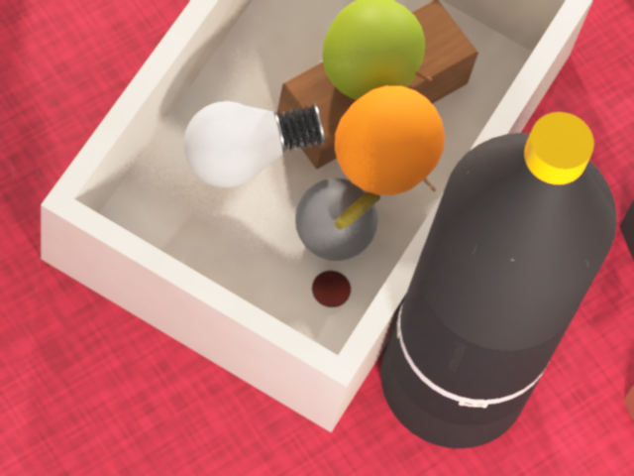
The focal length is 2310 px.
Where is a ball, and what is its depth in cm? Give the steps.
Pixel: (323, 218)
Opposite edges: (313, 185), (358, 253)
Size in the image = sqrt((358 - 313)**2 + (253 - 185)**2) = 82 px
True size ~ 4.8 cm
Depth = focal length * true size / size in the image = 2310 * 4.8 / 82 = 135.2 cm
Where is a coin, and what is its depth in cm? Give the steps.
Pixel: (331, 289)
Opposite edges: (312, 289), (350, 289)
Size in the image = 350 - 312 = 38 px
True size ~ 2.2 cm
Depth = focal length * true size / size in the image = 2310 * 2.2 / 38 = 133.7 cm
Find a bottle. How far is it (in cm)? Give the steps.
Pixel: (498, 282)
Opposite edges: (422, 249), (578, 307)
Size in the image = sqrt((578 - 422)**2 + (307 - 249)**2) = 166 px
True size ~ 8.7 cm
Depth = focal length * true size / size in the image = 2310 * 8.7 / 166 = 121.1 cm
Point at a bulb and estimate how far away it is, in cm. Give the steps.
Pixel: (246, 140)
Opposite edges: (254, 108), (254, 177)
Size in the image = 177 - 108 = 69 px
True size ~ 4.0 cm
Depth = focal length * true size / size in the image = 2310 * 4.0 / 69 = 133.9 cm
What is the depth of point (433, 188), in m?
1.336
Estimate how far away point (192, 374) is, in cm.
134.5
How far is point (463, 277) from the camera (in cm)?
115.1
